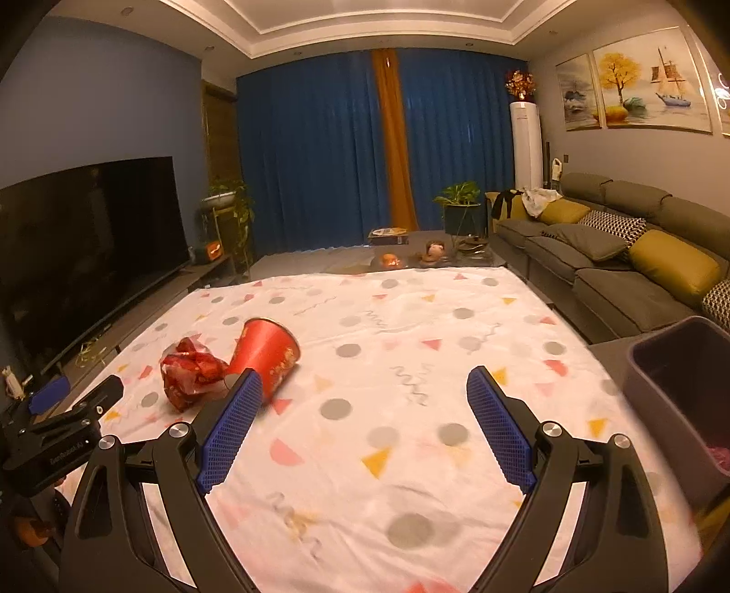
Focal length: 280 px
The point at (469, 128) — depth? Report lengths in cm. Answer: around 259.5 centimetres
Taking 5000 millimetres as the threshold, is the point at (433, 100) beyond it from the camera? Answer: nope
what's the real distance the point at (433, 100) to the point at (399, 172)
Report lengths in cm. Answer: around 96.4 centimetres
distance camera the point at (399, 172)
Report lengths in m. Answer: around 2.834 metres
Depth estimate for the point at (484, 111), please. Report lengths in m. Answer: around 2.486 metres
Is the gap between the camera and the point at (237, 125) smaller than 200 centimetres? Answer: nope
